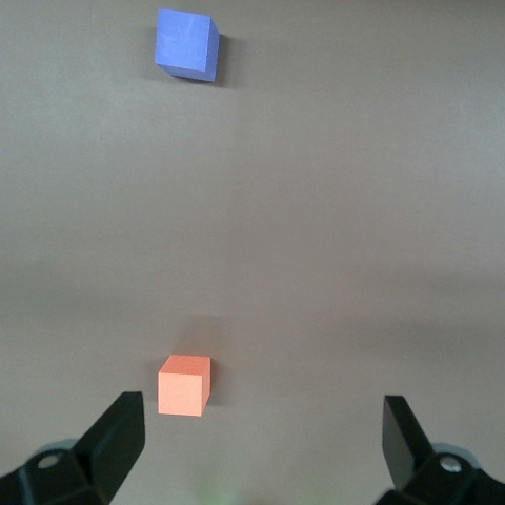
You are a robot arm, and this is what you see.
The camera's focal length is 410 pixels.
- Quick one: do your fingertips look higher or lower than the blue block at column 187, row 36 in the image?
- The fingertips are lower in the image.
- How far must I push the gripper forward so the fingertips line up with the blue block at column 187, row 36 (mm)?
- 337 mm forward.
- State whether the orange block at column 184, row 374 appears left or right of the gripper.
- Left!
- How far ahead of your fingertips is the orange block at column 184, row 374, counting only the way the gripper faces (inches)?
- 15.0 in ahead.
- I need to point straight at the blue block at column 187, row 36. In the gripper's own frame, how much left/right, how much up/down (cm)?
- The alignment correction needed for the blue block at column 187, row 36 in gripper coordinates is 10.9 cm to the left and 27.4 cm up.
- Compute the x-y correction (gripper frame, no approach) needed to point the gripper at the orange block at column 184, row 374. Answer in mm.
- Shift 136 mm to the left and 150 mm down.
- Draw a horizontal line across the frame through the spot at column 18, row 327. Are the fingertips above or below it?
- The fingertips appear below the spot at column 18, row 327 in the frame.
